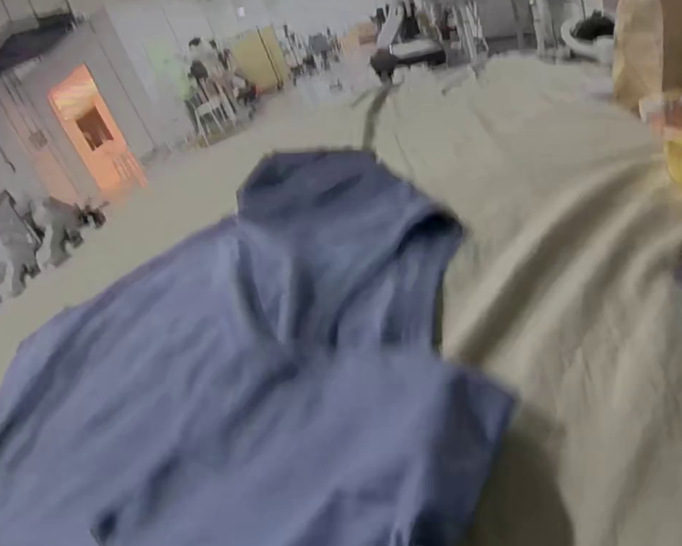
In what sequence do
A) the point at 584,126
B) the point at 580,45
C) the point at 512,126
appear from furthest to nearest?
the point at 580,45, the point at 512,126, the point at 584,126

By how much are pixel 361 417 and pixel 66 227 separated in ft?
3.782

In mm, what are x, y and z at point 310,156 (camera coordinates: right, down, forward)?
(-36, -133, 461)

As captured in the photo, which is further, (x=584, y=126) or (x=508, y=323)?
(x=584, y=126)

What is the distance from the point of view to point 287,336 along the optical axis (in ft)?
0.788

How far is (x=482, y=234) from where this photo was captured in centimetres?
29.7

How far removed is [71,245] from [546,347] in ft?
3.872

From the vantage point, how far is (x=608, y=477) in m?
0.126

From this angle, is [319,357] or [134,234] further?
[134,234]

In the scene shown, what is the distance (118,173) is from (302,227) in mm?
7708

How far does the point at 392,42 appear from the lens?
148.65 inches

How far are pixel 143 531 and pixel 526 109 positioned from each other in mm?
617

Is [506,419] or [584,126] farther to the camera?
[584,126]

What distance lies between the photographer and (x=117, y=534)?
17.3 centimetres

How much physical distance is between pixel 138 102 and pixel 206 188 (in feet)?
22.983

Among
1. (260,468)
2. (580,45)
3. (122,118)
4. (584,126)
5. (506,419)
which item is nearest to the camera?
(506,419)

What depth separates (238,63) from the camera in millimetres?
6330

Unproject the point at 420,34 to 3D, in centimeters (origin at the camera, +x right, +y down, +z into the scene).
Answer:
(69.7, -248.4, 379.9)

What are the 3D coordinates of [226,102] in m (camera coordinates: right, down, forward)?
(-1.622, -2.444, 5.501)

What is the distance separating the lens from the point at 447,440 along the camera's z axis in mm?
136

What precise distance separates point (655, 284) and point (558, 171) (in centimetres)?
17.6

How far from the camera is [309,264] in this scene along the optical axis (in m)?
0.301

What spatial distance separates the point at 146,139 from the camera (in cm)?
661.2
